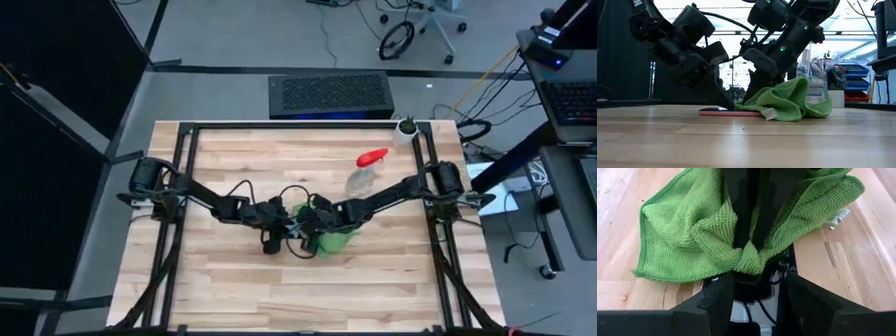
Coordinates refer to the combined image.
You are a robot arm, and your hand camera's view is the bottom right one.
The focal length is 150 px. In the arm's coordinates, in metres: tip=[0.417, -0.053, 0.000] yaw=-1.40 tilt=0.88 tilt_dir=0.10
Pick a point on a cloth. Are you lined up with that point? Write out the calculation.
Cloth: at (746, 259)
Going straight down, the gripper lands at: (759, 283)
Error right in the image: about -0.011 m
Error up in the image: about 0.013 m
Image right, in the arm's axes = (cos(yaw), sin(yaw)) = (cos(-1.40), sin(-1.40)) = (0.170, -0.985)
Image up, in the arm's axes = (-sin(yaw), cos(yaw)) = (0.985, 0.170)
Move = error right * image right + error up * image up = -0.011 * (0.170, -0.985) + 0.013 * (0.985, 0.170) = (0.011, 0.013) m
Goal = tip + move = (0.417, -0.053) + (0.011, 0.013) = (0.428, -0.040) m
Distance to move = sqrt(0.011^2 + 0.013^2) = 0.017 m
Lined up (within 0.02 m)? 0.017 < 0.02, so yes
